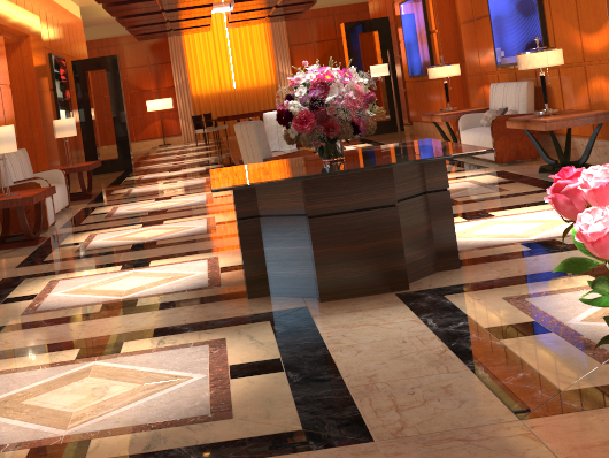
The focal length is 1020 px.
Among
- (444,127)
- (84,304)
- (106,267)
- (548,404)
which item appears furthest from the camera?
(444,127)

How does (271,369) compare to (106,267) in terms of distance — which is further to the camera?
(106,267)

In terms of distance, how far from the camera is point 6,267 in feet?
29.8

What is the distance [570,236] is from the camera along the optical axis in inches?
276

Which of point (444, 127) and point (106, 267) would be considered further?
point (444, 127)

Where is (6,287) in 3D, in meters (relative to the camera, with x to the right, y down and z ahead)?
(-2.35, 0.46, 7.99)

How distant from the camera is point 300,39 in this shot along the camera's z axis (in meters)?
33.1

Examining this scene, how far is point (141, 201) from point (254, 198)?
778 centimetres

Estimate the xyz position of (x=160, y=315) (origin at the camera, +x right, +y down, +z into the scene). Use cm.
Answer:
(-86, 52, 615)

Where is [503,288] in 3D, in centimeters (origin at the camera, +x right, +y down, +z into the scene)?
(108, 31, 572)

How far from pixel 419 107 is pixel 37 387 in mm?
15239

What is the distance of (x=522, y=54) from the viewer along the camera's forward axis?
10.4m

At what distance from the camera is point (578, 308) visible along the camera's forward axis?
507 centimetres

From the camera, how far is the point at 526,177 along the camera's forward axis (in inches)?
419

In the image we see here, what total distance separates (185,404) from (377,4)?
22.3 metres

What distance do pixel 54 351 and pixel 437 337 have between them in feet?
6.87

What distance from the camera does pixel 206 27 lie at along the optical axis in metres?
27.8

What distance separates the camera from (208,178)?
53.2 ft

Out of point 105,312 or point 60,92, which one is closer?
point 105,312

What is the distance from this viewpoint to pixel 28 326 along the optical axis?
634cm

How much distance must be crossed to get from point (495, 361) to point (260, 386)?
38.8 inches

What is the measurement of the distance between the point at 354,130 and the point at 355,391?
251 cm

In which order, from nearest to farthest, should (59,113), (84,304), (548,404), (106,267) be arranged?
1. (548,404)
2. (84,304)
3. (106,267)
4. (59,113)
